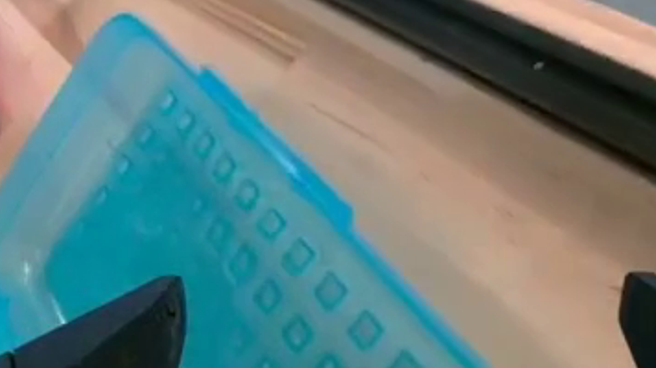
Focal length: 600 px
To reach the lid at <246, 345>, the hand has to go left.
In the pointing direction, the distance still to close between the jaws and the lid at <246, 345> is 3 in.
